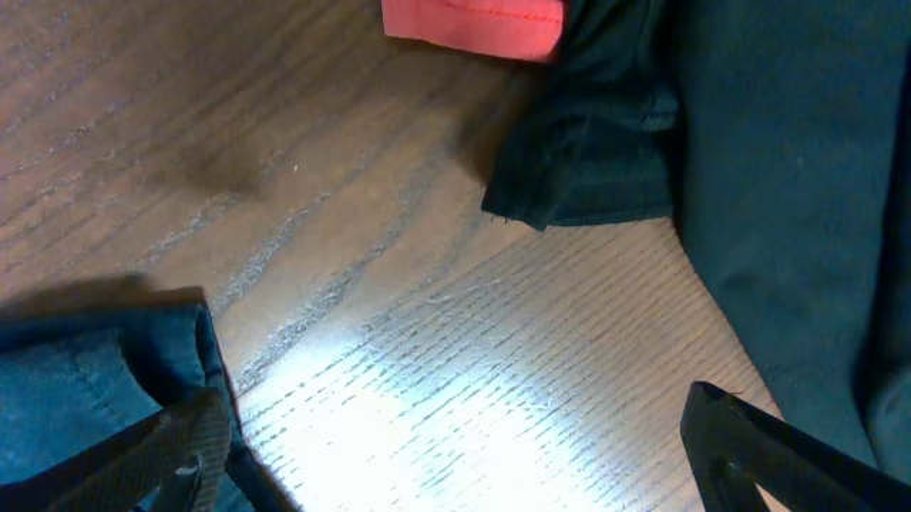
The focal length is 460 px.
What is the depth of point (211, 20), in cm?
13.8
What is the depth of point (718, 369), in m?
0.199
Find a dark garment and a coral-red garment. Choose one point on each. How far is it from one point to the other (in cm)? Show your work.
Dark garment: pixel (96, 369), depth ≈ 14.4 cm
Coral-red garment: pixel (510, 29), depth ≈ 14.1 cm
Offset in the image plane ≈ 16.7 cm
Depth offset = 14.4 - 14.1 = 0.3 cm
Total distance = sqrt(offset in the image plane^2 + depth offset^2) = sqrt(16.7^2 + 0.3^2) = 16.7 cm
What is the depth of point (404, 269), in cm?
16.5
